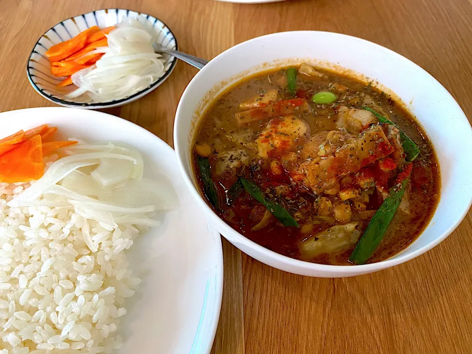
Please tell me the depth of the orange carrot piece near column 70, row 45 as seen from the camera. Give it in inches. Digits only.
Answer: 15.3
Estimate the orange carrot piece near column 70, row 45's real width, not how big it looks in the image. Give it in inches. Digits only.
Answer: 0.4
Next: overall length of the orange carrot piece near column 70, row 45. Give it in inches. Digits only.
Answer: 1.9
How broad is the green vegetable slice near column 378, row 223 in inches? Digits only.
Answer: 0.4
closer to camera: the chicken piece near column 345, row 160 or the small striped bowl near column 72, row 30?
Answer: chicken piece
